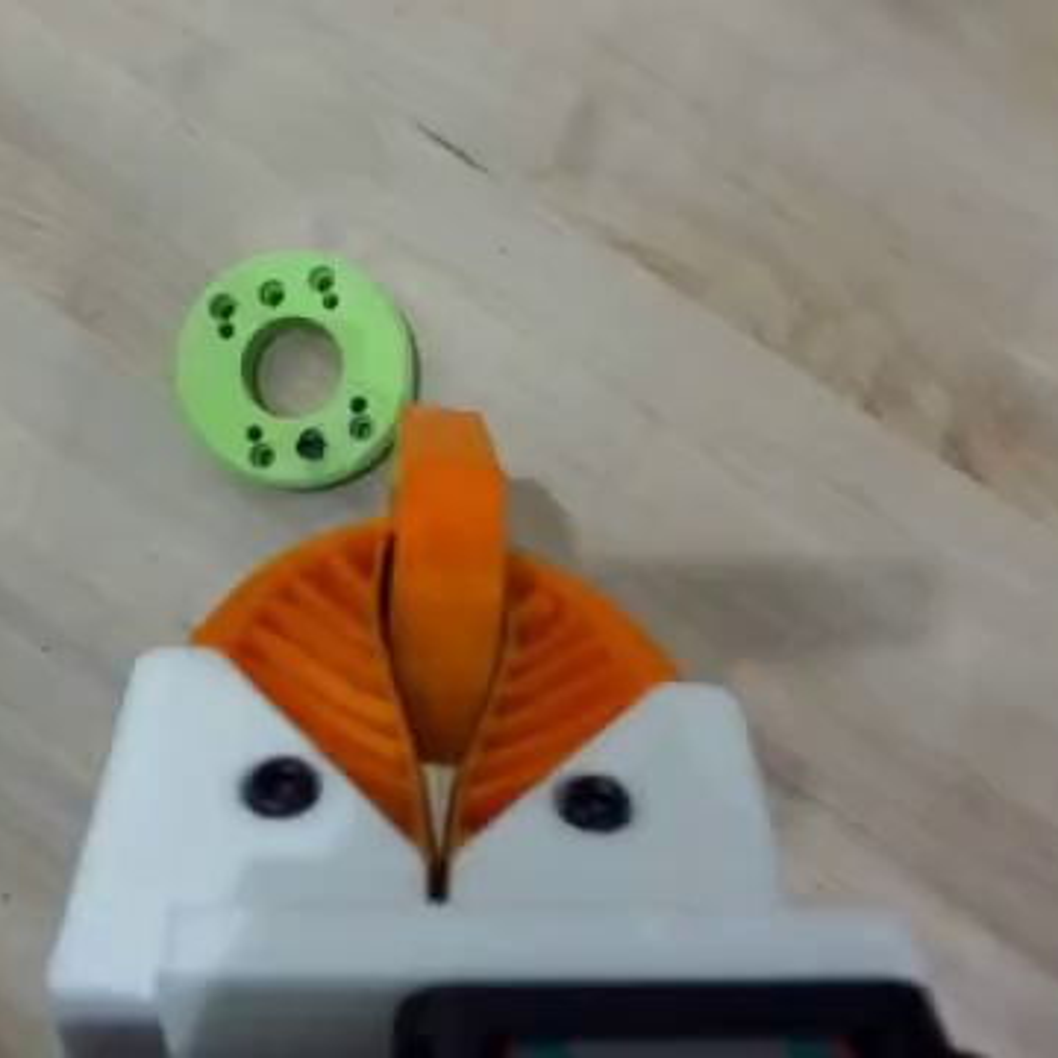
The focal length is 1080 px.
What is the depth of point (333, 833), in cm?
13.9
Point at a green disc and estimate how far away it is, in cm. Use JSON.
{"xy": [292, 289], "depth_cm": 39.6}
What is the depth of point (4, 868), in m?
0.41
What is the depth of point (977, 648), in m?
0.40
